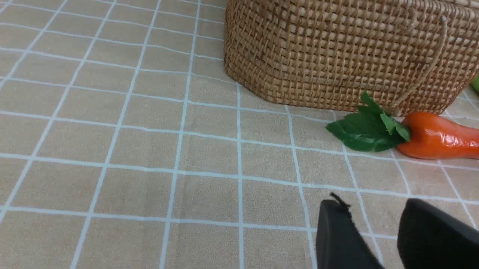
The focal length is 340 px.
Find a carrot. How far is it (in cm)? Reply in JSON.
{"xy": [438, 136], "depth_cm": 29.6}
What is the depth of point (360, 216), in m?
0.26
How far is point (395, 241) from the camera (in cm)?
11.6
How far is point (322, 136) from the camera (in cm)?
32.2
